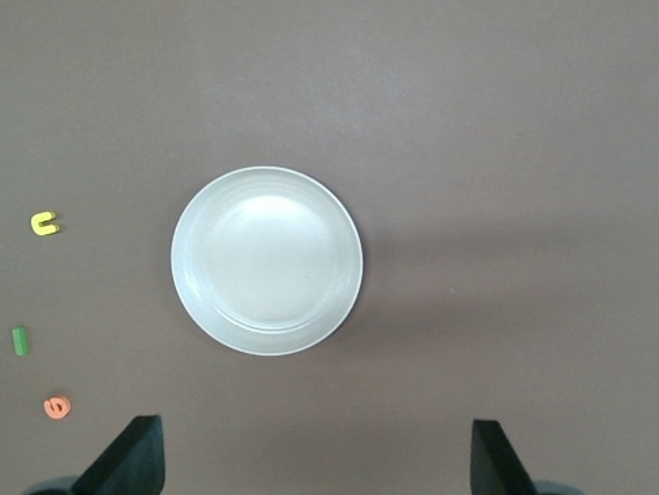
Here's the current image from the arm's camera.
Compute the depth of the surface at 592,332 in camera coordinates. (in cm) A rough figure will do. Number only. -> 55
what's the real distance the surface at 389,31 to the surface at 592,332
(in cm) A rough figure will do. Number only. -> 38
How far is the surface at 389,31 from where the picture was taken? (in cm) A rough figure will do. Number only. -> 52
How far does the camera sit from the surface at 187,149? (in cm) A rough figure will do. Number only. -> 56
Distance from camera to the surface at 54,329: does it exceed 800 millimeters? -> No
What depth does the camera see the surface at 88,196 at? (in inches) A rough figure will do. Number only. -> 23
